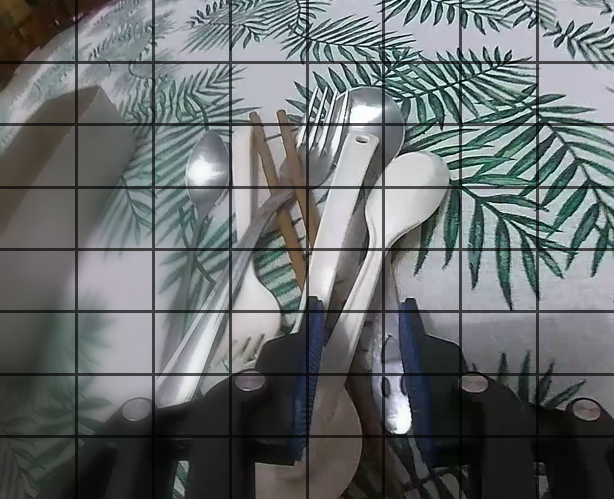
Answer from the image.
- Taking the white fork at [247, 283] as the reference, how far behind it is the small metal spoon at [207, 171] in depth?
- 3.0 cm.
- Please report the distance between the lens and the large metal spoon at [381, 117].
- 17.2 cm.
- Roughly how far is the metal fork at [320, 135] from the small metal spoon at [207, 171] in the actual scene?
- 6.3 cm.
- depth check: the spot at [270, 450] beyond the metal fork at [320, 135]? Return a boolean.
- False
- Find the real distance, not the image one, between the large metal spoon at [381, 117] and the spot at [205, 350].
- 13.4 cm.
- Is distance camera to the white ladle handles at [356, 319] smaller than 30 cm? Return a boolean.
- True
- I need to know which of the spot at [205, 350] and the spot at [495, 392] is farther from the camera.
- The spot at [205, 350].
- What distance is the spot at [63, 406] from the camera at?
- 15.9 cm.
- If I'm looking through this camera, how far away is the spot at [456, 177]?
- 16.3 cm.
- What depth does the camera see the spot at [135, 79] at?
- 33.3 cm.
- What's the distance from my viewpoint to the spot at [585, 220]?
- 13.2 cm.
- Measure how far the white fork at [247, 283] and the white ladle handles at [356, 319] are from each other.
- 5.6 cm.
